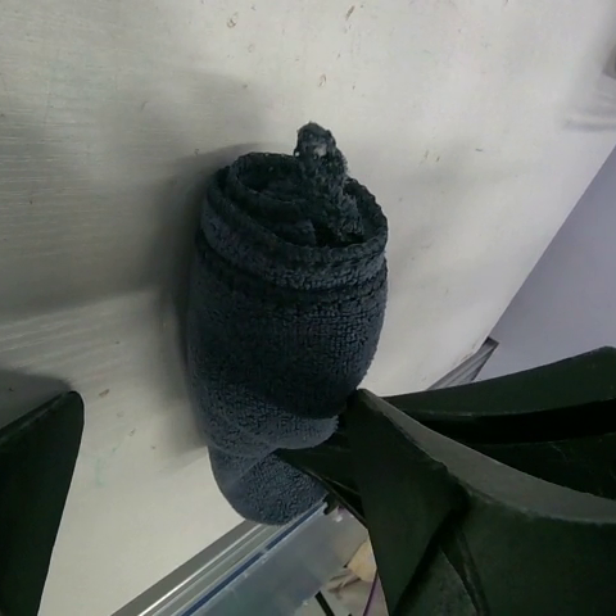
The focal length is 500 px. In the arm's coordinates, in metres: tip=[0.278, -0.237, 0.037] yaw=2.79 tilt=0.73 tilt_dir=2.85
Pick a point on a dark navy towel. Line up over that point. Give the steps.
Dark navy towel: at (288, 289)
Spot straight below the gripper: (215, 394)
Gap right in the picture ≈ 0.015 m
Gap up in the picture ≈ 0.042 m
Picture right, in the arm's axes = (cos(yaw), sin(yaw)) = (cos(2.79), sin(2.79)) = (-0.939, 0.344)
Picture up, in the arm's axes = (-sin(yaw), cos(yaw)) = (-0.344, -0.939)
Move = gap right × picture right + gap up × picture up = 0.015 × (-0.939, 0.344) + 0.042 × (-0.344, -0.939) = (-0.029, -0.034) m
Goal = tip + move = (0.278, -0.237) + (-0.029, -0.034) = (0.249, -0.271) m
Length of the move = √((-0.029)² + (-0.034)²) = 0.045 m
Already lined up (within 0.02 m)? 0.045 ≥ 0.02, so no
